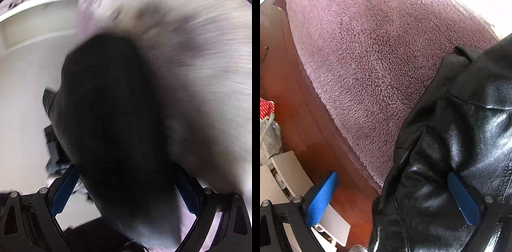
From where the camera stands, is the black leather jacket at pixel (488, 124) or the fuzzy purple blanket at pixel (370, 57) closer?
the black leather jacket
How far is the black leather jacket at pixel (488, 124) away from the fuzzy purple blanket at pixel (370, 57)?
11.7 centimeters
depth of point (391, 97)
11.6 centimeters
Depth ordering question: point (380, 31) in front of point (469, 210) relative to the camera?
no
